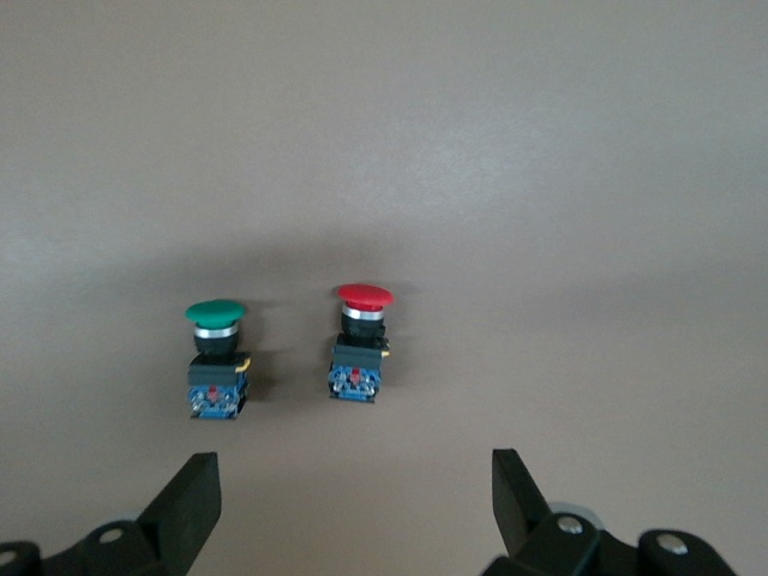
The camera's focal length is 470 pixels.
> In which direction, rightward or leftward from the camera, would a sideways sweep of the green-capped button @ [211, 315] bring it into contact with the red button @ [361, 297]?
rightward
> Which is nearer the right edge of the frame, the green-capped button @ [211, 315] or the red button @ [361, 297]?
the red button
